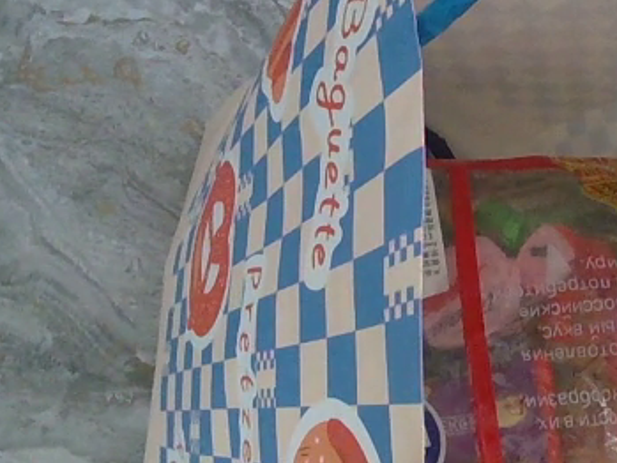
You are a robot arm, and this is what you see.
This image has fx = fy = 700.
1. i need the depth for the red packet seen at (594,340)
8.5 inches.
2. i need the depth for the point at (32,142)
13.8 inches.
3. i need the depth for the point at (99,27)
14.9 inches.
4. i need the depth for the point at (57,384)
12.9 inches.
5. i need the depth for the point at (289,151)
6.0 inches.
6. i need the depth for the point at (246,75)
15.8 inches.
